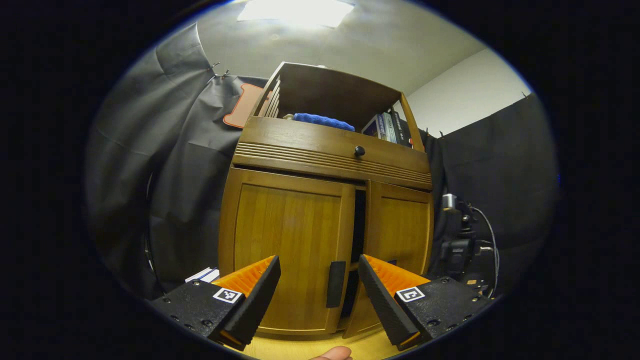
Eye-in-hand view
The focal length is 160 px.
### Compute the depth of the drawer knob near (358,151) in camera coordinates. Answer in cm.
about 34.6 cm

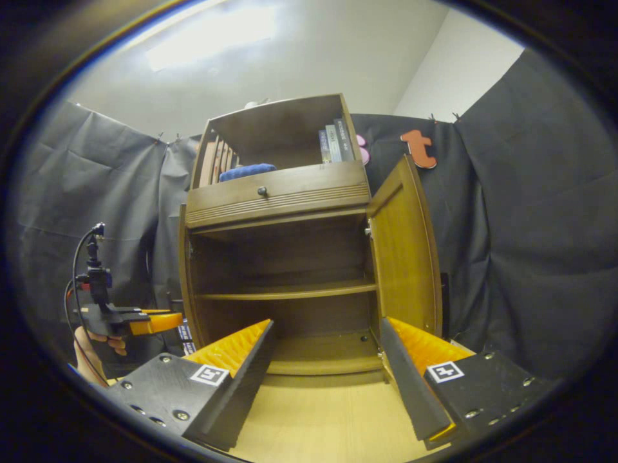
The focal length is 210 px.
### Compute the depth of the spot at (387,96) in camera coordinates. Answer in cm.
about 172.6 cm

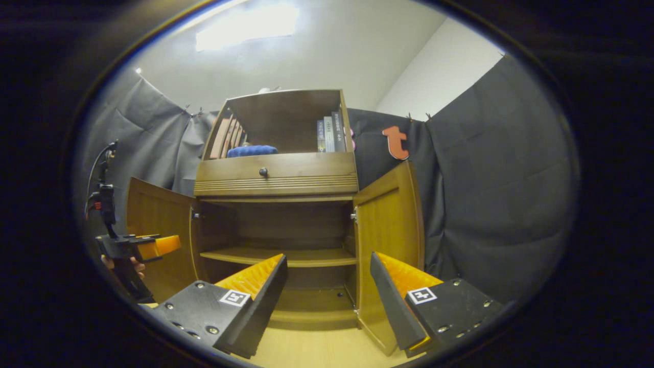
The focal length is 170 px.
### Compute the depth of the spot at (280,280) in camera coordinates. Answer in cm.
about 11.8 cm

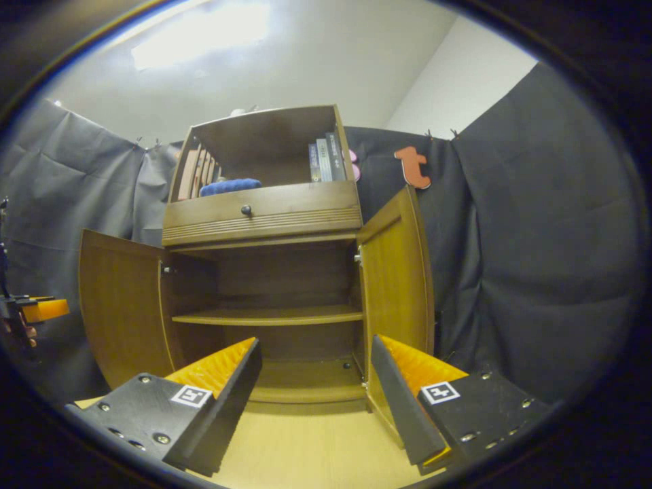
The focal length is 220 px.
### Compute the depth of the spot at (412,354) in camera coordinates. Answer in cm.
about 11.3 cm

